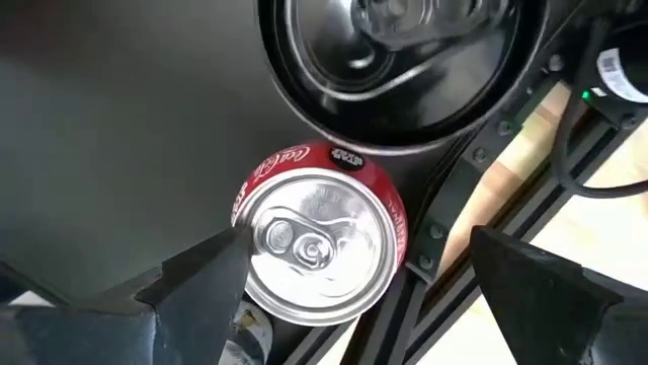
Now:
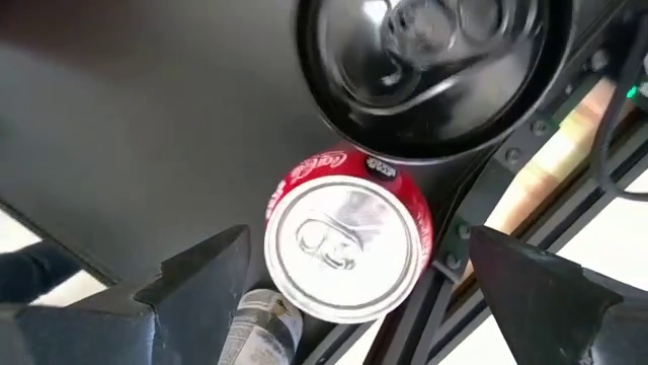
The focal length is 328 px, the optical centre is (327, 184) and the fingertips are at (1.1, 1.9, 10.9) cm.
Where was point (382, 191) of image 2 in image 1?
[352, 182]
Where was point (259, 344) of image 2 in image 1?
[227, 358]
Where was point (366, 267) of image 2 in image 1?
[339, 265]
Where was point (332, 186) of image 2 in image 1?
[298, 180]
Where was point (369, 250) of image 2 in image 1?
[342, 247]
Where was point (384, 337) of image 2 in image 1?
[359, 340]
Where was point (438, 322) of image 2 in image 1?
[413, 323]
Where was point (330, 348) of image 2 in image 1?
[307, 353]
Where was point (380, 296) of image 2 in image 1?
[354, 296]
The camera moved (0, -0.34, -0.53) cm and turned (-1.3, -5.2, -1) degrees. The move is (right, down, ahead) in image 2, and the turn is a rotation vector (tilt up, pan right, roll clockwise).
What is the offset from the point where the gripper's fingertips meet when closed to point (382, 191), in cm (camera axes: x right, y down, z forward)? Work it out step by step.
Match in image 1: (352, 182)
Lens distortion: small, but the parallax is too slight for a reliable depth
Estimated depth: about 10.5 cm
Right of the camera = (x - centre x) * depth / focal length = (382 - 327) * 10.5 / 328 = 1.8 cm
Down from the camera = (y - centre y) * depth / focal length = (191 - 184) * 10.5 / 328 = 0.2 cm
Offset = (right, down, depth) - fingertips = (1.8, 0.2, 10.5) - (1.1, 1.9, 10.9) = (0.7, -1.7, -0.4) cm
Between the fingers? maybe
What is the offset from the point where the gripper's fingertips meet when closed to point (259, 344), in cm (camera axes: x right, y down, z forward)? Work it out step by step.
Match in image 1: (227, 358)
Lens distortion: small
With the camera's turn undone = (227, 358) rotated by (1.3, 5.2, 1) degrees = (257, 343)
Disparity in x = 257 - 259 = -2 px, too small to triangulate
Estimated depth: about 20.4 cm
Right of the camera = (x - centre x) * depth / focal length = (259 - 327) * 20.4 / 328 = -4.2 cm
Down from the camera = (y - centre y) * depth / focal length = (344 - 184) * 20.4 / 328 = 10.0 cm
Offset = (right, down, depth) - fingertips = (-4.2, 10.0, 20.4) - (1.1, 1.9, 10.9) = (-5.3, 8.1, 9.5) cm
Between the fingers? no
